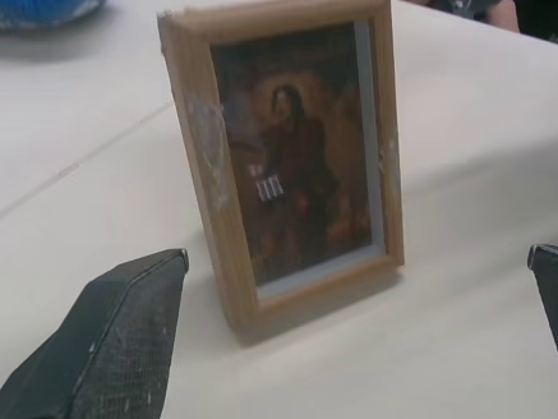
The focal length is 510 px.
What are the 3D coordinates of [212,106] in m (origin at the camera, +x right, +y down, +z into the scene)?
(-0.030, -0.046, 0.229)

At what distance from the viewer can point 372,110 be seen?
0.263 meters

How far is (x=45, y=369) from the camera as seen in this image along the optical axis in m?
0.062

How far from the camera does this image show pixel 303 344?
26.9cm

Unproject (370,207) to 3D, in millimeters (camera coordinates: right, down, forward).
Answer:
(52, -1, 282)

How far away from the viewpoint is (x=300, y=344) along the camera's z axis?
26.9 cm

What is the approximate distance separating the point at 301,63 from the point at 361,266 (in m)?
0.117

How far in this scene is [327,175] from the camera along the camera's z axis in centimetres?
26.7

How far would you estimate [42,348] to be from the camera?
0.215 ft

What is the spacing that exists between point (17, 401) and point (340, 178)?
0.224 metres

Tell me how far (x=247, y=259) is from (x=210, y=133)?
6.6cm

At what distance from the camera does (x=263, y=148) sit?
24.9 centimetres

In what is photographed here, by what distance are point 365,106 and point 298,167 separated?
4.8 centimetres

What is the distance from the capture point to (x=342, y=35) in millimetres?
245

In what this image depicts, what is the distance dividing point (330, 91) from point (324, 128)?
0.061ft

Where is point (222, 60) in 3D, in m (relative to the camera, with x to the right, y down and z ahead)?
(-0.025, -0.066, 0.227)

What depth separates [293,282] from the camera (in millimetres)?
275
